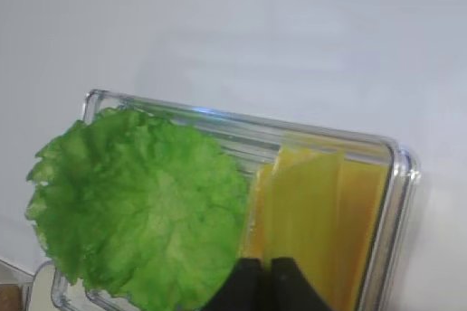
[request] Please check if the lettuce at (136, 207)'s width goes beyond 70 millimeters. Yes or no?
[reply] Yes
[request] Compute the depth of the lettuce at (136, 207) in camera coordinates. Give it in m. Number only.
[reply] 0.279
